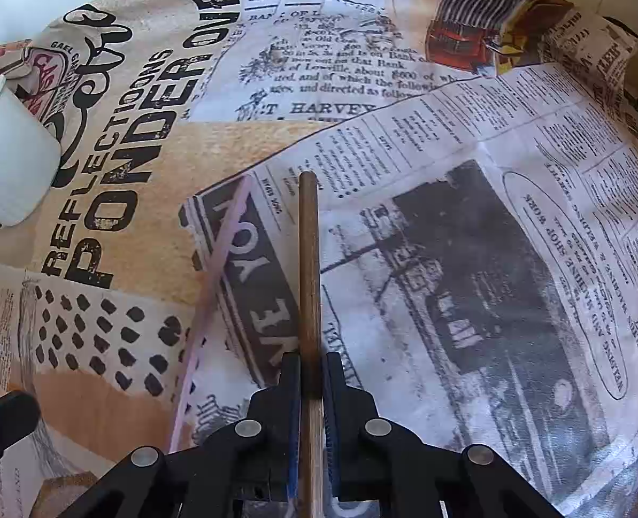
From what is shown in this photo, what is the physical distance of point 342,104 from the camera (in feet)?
0.574

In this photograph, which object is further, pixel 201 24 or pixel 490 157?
pixel 201 24

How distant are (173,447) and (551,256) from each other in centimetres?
19.5

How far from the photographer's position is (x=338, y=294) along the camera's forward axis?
134mm

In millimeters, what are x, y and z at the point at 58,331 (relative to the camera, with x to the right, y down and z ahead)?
(-147, 38, 140)

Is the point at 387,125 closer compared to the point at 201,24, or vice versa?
the point at 387,125

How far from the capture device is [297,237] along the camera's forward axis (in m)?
0.146

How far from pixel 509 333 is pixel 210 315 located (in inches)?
5.09

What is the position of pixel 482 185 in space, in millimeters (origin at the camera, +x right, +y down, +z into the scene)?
(81, -38, 148)

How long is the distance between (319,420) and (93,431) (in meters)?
0.115

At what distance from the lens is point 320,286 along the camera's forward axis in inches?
5.35

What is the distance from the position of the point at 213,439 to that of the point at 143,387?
0.263ft

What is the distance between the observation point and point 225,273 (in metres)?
0.142

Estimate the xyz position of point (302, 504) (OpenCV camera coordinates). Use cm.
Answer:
(-0.5, 9.4, 10.2)

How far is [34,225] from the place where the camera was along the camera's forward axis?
17.2 cm

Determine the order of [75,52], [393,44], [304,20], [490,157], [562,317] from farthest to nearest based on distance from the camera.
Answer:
1. [75,52]
2. [304,20]
3. [393,44]
4. [490,157]
5. [562,317]

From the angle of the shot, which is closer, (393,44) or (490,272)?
(490,272)

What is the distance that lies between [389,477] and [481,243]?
0.365ft

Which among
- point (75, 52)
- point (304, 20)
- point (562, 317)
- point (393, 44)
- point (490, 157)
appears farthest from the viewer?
point (75, 52)

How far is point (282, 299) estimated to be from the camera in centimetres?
13.5

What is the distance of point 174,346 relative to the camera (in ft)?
0.435

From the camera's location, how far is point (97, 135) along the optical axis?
0.194 metres

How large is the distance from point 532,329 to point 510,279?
0.080ft
